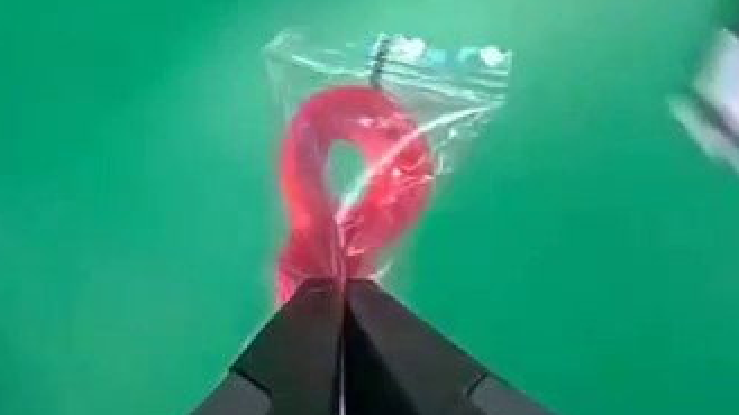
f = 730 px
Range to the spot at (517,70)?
30.6 cm.
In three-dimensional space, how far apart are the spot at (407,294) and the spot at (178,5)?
14.5 cm.
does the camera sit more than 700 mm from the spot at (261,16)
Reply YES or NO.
NO.
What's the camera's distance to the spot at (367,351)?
8.5 cm.
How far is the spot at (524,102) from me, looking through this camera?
30.9 cm.
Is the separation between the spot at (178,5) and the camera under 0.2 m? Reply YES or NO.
NO.
